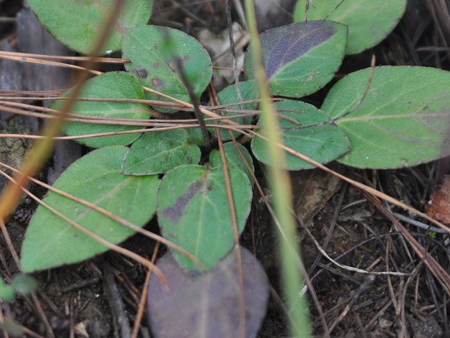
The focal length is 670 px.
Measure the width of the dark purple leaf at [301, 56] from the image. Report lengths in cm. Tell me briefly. The dark purple leaf at [301, 56]: about 1.7 centimetres.
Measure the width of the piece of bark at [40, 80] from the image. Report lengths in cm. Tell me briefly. The piece of bark at [40, 80]: about 1.8 centimetres.
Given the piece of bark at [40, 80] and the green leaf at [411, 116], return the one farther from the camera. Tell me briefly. That would be the piece of bark.
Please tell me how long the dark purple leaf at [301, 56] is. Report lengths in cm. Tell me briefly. I'd guess 2.5 centimetres.
